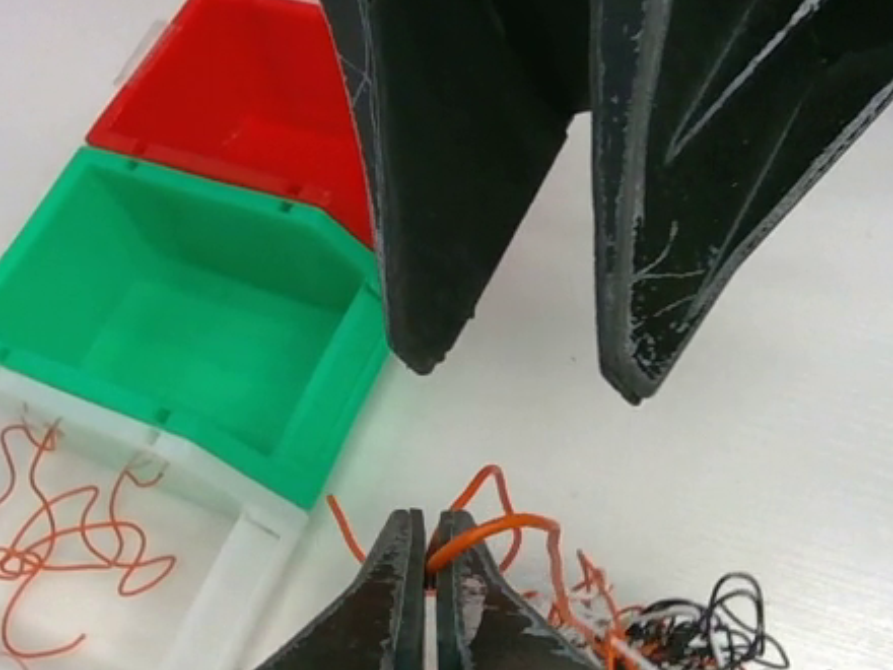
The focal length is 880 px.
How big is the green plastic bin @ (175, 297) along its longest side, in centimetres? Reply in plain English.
18.4 cm end to end.

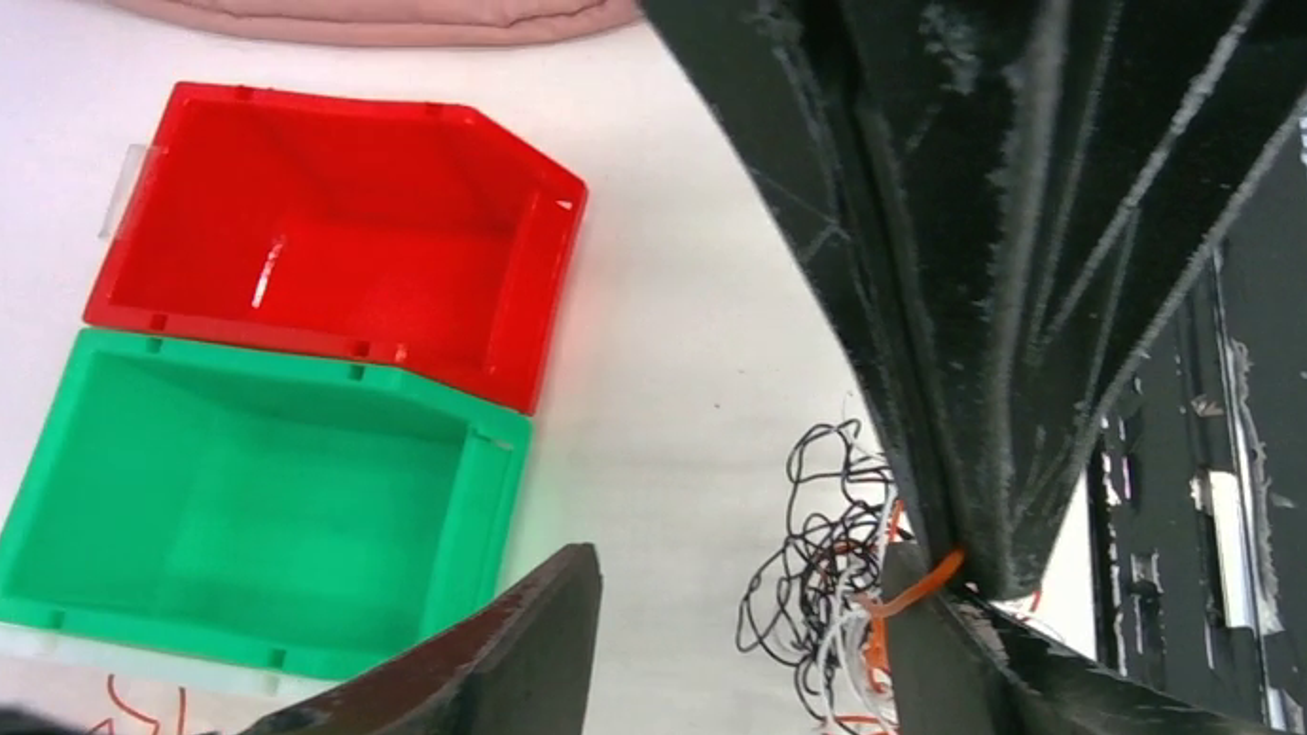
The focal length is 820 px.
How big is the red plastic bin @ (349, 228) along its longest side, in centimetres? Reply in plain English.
18.3 cm end to end.

